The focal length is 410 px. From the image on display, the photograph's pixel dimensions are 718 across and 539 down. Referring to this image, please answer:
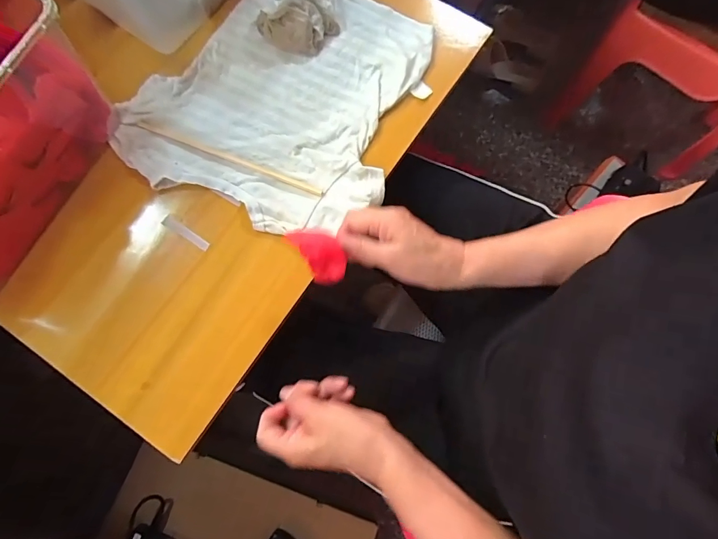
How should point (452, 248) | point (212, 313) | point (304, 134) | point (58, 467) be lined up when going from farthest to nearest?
1. point (58, 467)
2. point (304, 134)
3. point (212, 313)
4. point (452, 248)

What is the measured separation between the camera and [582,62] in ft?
3.379

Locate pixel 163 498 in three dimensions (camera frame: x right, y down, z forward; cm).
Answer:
(-31.6, 36.9, 65.7)

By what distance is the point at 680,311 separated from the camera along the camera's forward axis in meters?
0.208

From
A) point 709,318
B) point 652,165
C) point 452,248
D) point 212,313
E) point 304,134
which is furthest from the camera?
point 652,165

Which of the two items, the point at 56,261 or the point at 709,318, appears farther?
the point at 56,261

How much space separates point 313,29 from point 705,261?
455 mm

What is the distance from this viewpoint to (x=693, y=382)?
0.190m

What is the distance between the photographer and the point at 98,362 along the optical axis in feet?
1.337

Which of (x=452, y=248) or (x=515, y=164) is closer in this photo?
(x=452, y=248)

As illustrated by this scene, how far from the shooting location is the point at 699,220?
0.216 m

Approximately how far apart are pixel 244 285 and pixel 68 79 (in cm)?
25.1

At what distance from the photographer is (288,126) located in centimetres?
46.7

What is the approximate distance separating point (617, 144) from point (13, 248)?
1.199 metres

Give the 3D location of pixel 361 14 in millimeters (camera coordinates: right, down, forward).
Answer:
(3, -316, 504)

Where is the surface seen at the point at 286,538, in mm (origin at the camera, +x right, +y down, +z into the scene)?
(-117, 430, 652)

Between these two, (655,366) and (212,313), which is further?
(212,313)

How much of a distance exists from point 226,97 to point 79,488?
0.681 metres

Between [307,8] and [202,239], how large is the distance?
295 mm

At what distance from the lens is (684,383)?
193mm

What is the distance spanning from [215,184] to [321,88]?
0.557 ft

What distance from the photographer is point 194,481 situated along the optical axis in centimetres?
66.8

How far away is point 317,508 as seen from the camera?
0.664 m
